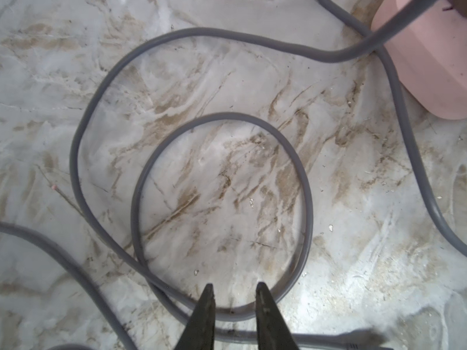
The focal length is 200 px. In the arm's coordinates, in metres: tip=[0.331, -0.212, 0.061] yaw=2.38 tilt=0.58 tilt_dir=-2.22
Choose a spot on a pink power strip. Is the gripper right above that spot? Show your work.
Pink power strip: at (455, 55)
Spot straight below the gripper: (239, 263)
Gap right in the picture ≈ 0.125 m
Gap up in the picture ≈ 0.119 m
Picture right, in the arm's axes = (cos(yaw), sin(yaw)) = (cos(2.38), sin(2.38)) = (-0.724, 0.690)
Picture up, in the arm's axes = (-sin(yaw), cos(yaw)) = (-0.690, -0.724)
Move = gap right × picture right + gap up × picture up = 0.125 × (-0.724, 0.690) + 0.119 × (-0.690, -0.724) = (-0.173, 0.000) m
Target = tip + move = (0.331, -0.212) + (-0.173, 0.000) = (0.158, -0.212) m
Distance to move = √((-0.173)² + 0.000²) = 0.173 m
Lined up (within 0.02 m)? 0.173 ≥ 0.02, so no
